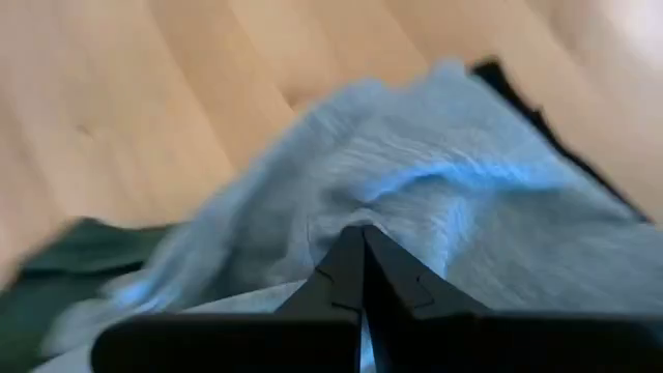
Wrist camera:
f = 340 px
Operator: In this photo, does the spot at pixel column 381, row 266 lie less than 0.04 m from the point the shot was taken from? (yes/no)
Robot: no
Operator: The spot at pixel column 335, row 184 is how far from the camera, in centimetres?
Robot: Its depth is about 14.8 cm.
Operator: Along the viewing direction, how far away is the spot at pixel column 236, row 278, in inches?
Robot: 6.0 in, roughly.
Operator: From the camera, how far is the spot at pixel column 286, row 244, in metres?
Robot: I'd say 0.154 m.
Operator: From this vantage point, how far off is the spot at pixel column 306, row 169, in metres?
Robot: Estimated at 0.159 m.
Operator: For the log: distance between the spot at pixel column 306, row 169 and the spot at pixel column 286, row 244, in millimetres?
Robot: Looks like 36 mm.
